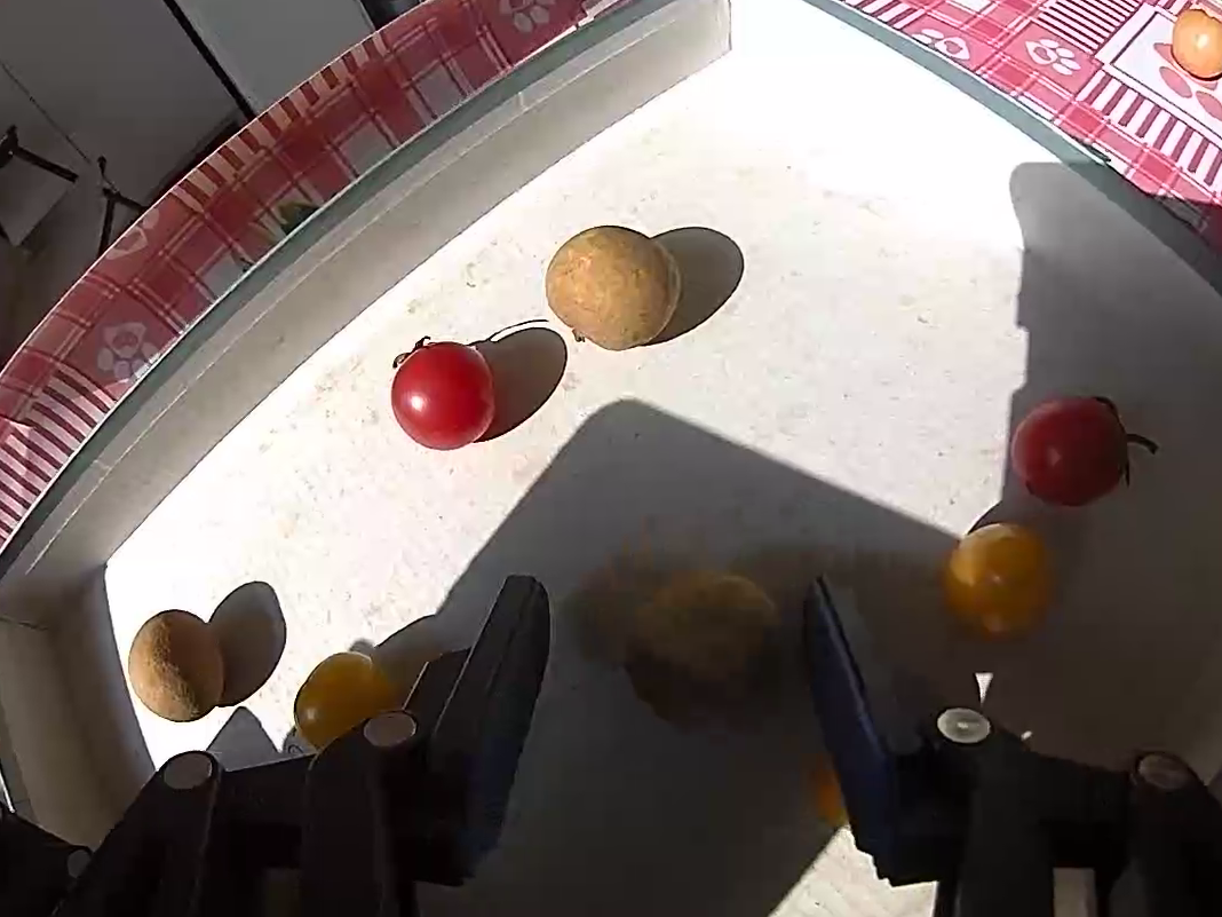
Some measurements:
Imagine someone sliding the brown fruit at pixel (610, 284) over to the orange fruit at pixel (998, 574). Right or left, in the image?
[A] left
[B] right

[B] right

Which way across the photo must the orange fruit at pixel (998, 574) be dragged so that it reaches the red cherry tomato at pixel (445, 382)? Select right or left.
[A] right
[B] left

[B] left

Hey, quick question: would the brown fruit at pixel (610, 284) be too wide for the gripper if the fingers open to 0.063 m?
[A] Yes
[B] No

[B] No

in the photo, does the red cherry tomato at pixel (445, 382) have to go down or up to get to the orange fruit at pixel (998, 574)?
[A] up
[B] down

[B] down

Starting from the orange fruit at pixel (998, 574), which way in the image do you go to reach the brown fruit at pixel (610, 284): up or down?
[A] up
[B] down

[A] up

